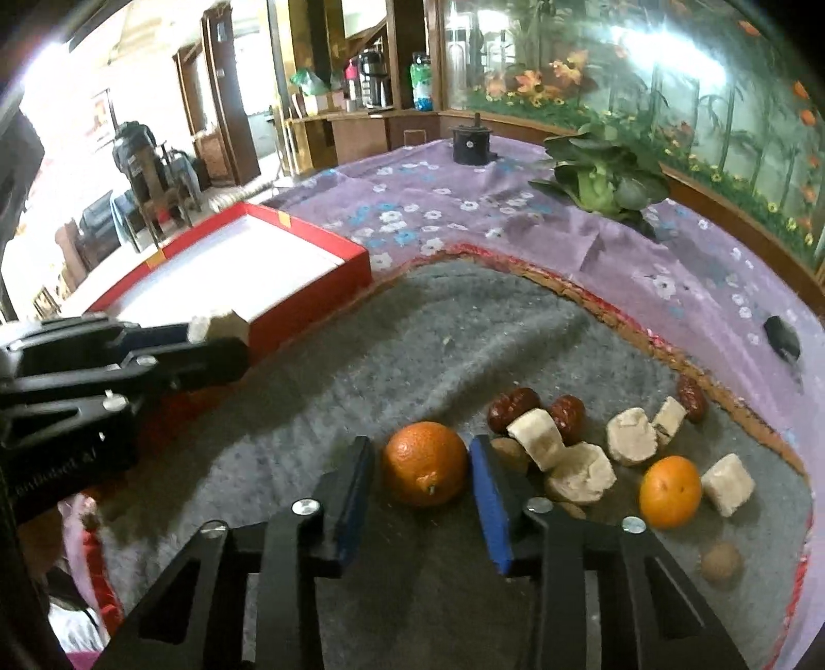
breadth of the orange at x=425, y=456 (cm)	3.2
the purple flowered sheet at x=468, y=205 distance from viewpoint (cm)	31.1
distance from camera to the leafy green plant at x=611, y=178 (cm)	25.0
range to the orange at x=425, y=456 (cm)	11.0
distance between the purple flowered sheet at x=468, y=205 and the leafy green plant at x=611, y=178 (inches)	6.6
